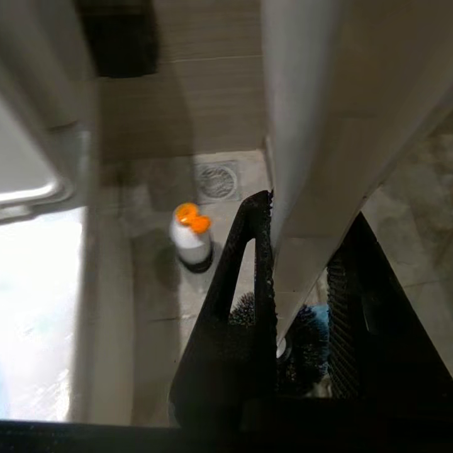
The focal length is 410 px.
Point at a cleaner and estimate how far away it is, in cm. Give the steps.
Position in the image: (190, 225)
Edges: (172, 239), (211, 236)
Size in pixels = sqrt((211 - 172)^2 + (239 - 236)^2) = 39 px
Real size ≈ 5.7 cm
Distance from the camera = focal length * real size / size in pixels = 410 * 5.7 / 39 = 59.9 cm
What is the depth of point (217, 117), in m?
0.795
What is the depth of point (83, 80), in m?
0.429
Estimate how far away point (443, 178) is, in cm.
90.9
